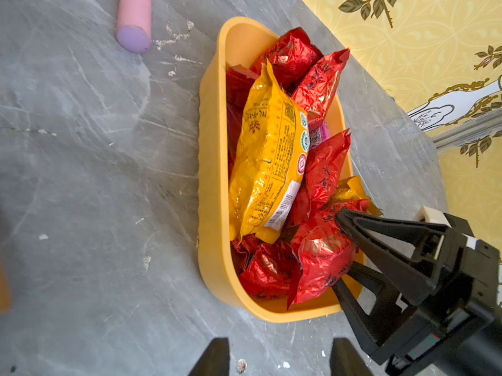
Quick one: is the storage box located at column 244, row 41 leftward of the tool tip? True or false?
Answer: True
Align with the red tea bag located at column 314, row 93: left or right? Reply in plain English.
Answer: Right, no doubt.
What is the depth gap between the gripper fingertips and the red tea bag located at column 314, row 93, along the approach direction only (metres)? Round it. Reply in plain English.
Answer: 0.20 m or so.
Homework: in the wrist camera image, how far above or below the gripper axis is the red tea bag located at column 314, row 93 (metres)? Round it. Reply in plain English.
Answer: A correction of 0.06 m up.
